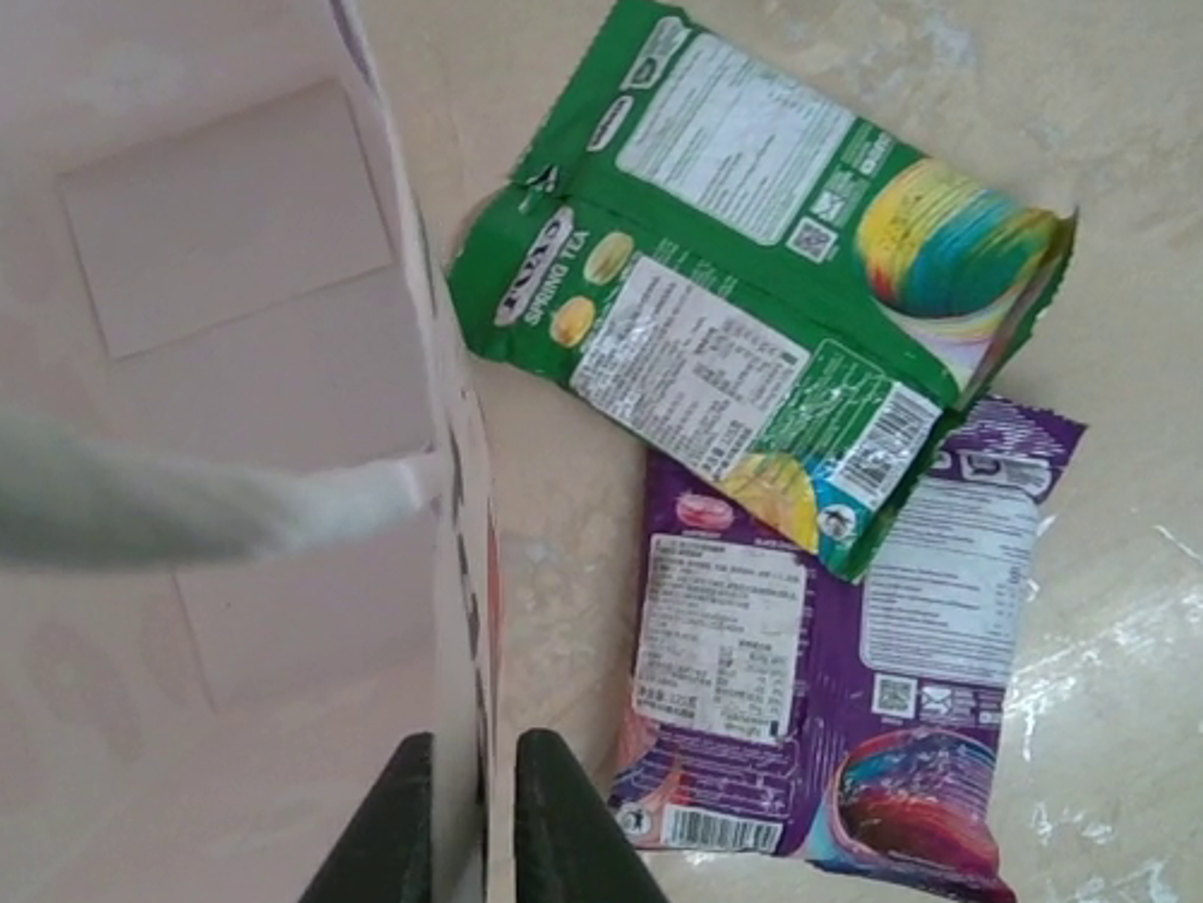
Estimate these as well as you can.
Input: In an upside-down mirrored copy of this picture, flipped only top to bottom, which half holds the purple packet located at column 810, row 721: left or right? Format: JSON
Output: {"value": "right"}
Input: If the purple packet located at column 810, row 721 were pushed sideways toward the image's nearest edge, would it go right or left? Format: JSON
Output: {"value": "right"}
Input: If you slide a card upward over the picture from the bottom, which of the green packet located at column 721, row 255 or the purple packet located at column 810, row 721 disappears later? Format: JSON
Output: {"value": "the green packet"}
